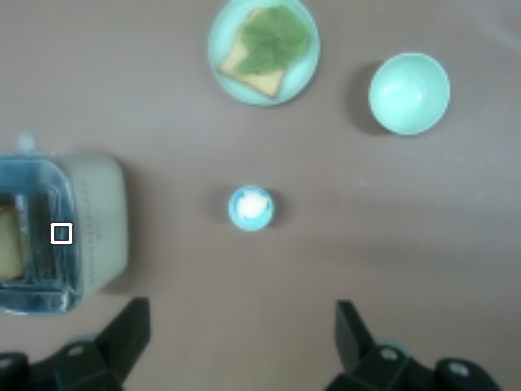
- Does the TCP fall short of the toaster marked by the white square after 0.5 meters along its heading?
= no
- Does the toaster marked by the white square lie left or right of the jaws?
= left
